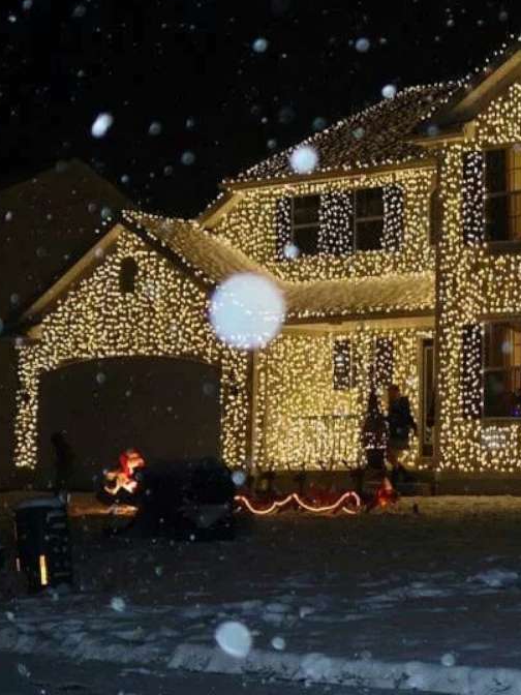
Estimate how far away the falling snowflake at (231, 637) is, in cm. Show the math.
Edges: (214, 639), (252, 639)
Actual span ≈ 22.1 cm
Span in pixels = 252 - 214 = 38 px
Focal length ≈ 1670 px
Distance = focal length × actual span / span in pixels = 1670 × 22.1 / 38 = 971.2 cm
